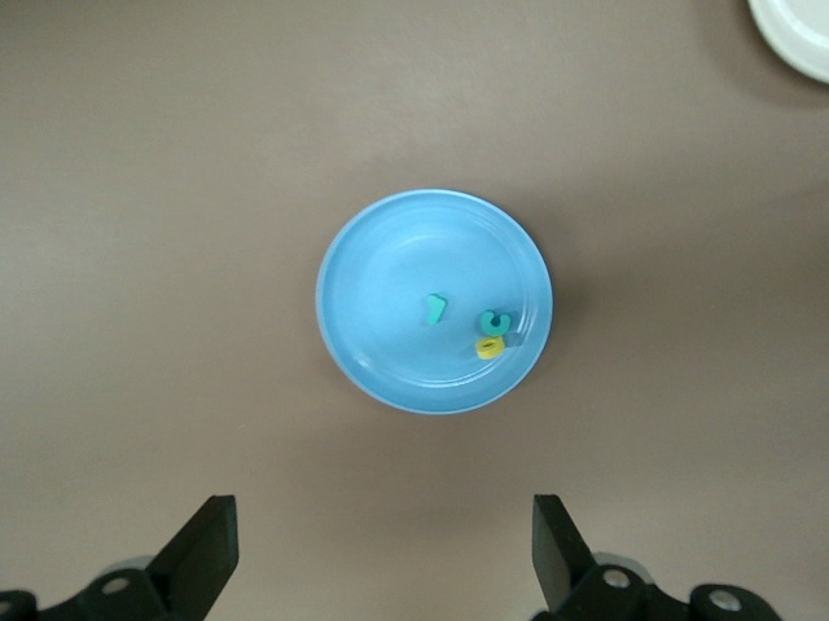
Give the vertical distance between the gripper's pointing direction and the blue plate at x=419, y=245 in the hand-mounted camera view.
99 millimeters up relative to the gripper axis.

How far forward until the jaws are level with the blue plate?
Approximately 273 millimeters.

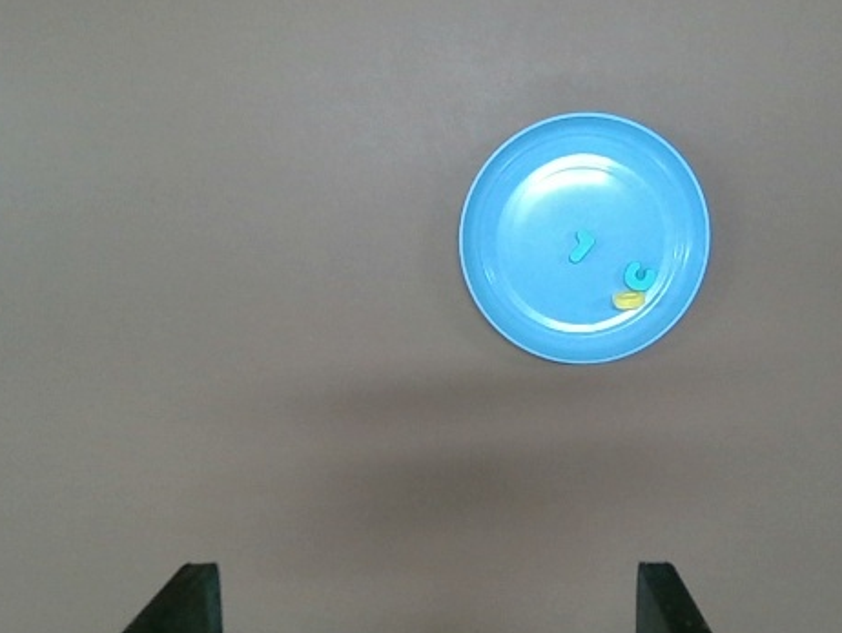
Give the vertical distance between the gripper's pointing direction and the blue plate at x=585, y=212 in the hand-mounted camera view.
105 millimeters up relative to the gripper axis.

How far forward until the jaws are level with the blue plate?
Approximately 420 millimeters.

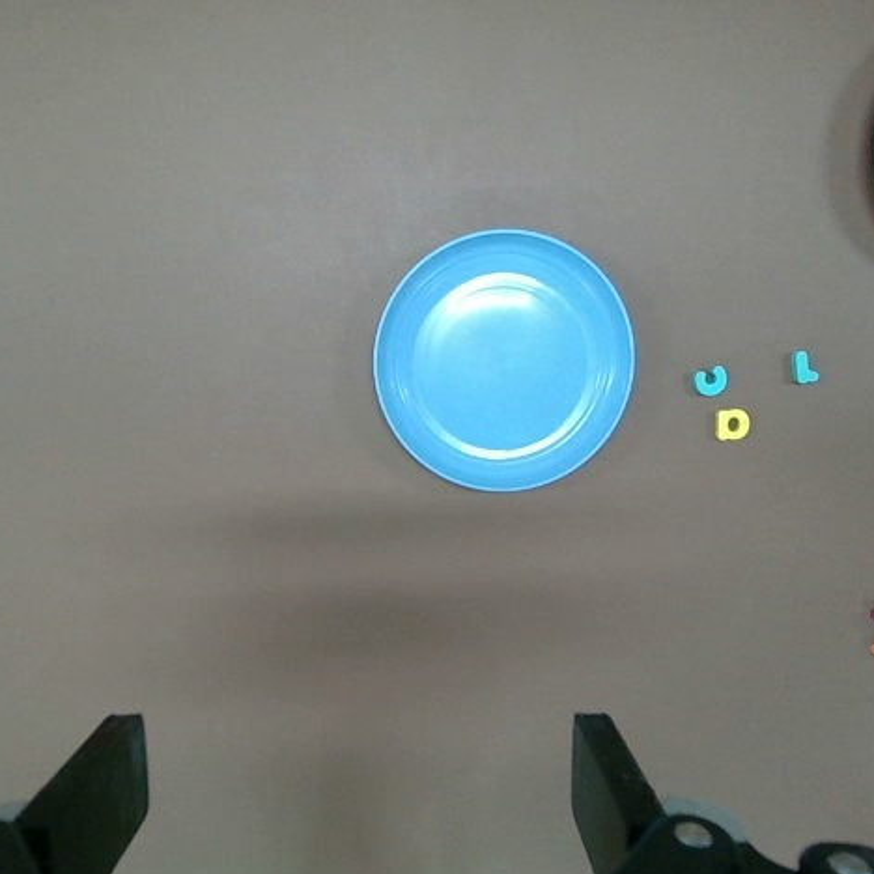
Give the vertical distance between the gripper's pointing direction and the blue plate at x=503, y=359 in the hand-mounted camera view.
102 millimeters up relative to the gripper axis.

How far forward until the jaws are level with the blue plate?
Approximately 412 millimeters.

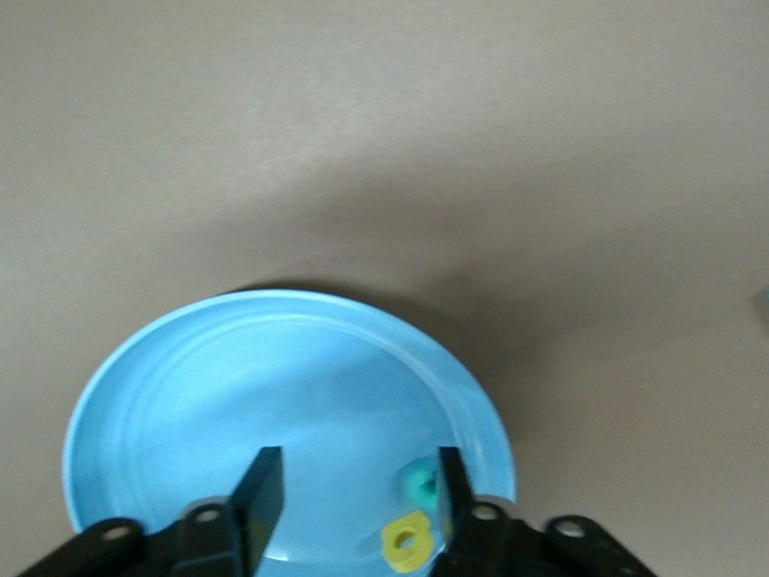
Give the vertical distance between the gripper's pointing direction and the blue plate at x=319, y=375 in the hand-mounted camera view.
21 millimeters up relative to the gripper axis.

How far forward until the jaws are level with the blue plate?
Approximately 48 millimeters.

